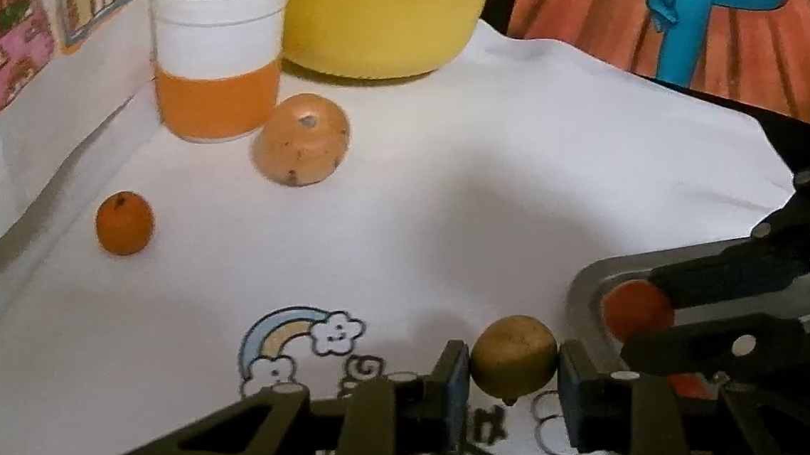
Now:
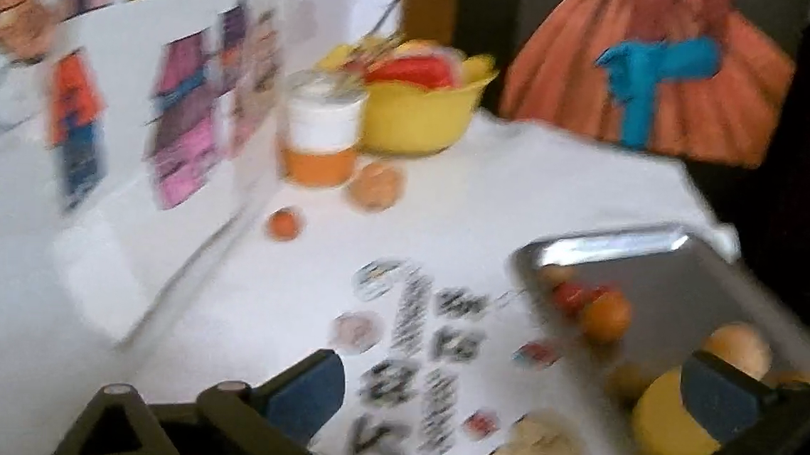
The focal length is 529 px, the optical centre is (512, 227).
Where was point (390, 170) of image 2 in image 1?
[332, 107]
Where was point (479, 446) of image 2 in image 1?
out of view
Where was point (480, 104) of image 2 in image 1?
[485, 12]
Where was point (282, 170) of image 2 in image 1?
[157, 108]
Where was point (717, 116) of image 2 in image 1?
[775, 57]
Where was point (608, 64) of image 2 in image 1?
out of view
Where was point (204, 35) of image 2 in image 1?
out of view
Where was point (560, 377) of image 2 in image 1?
out of view
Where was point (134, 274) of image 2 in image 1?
out of view
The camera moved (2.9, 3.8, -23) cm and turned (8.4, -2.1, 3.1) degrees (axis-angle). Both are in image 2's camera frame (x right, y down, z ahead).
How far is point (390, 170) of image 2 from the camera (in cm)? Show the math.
Same point in image 1: (332, 107)
Lens distortion: too large to triangulate
Estimated depth ~ 48.9 cm
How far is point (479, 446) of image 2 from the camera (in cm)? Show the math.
Same point in image 1: out of view, so can't triangulate
Estimated depth ~ 28.2 cm
